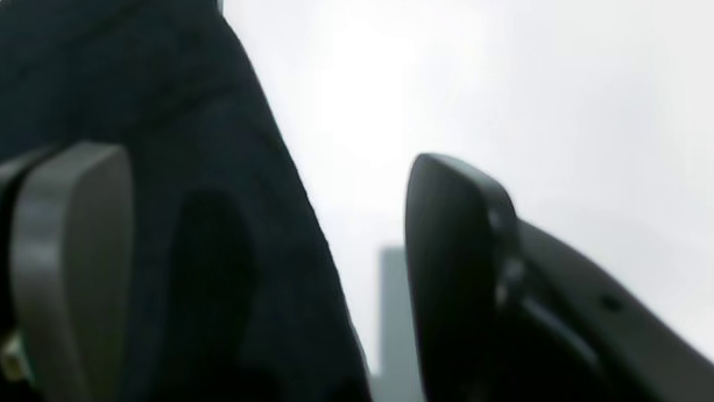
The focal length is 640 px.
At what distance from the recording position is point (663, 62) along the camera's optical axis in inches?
6.18

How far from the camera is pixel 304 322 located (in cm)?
15.9

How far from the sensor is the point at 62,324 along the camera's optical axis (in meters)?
0.08

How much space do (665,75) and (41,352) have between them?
143 millimetres

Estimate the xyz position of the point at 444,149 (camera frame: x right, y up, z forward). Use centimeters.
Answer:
(2.0, 1.2, 15.9)

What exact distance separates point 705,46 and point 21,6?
0.17m

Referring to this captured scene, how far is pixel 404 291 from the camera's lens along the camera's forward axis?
0.520 feet

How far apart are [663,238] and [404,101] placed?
6.6 cm

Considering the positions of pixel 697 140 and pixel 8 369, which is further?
pixel 697 140

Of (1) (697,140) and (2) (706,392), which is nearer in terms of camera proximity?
(2) (706,392)

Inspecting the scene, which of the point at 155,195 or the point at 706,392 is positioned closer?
the point at 706,392

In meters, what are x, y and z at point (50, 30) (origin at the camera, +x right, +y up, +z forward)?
(-0.083, 0.046, 0.166)

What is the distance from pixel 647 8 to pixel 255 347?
0.12 meters

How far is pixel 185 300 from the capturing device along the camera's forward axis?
6.34 inches

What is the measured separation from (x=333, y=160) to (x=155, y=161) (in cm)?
4.6

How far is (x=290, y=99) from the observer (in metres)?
0.16

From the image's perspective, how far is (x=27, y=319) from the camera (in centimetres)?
7.6

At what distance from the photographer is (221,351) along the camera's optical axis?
159 millimetres

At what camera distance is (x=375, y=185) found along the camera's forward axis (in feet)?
0.53

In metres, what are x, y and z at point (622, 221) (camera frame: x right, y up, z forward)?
(0.059, -0.005, 0.156)
